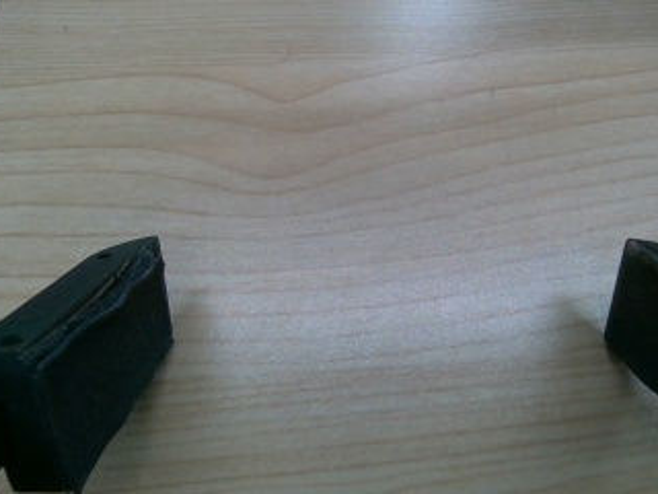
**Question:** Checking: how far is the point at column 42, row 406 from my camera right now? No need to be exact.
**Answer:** about 6 centimeters

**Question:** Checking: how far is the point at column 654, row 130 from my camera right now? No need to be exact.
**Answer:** about 14 centimeters

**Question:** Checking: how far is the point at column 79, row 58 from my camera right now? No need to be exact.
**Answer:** about 16 centimeters

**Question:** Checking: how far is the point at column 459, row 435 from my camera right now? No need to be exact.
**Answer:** about 10 centimeters

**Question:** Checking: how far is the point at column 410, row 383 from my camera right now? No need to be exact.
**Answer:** about 11 centimeters

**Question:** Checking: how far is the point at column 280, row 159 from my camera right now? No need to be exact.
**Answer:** about 14 centimeters

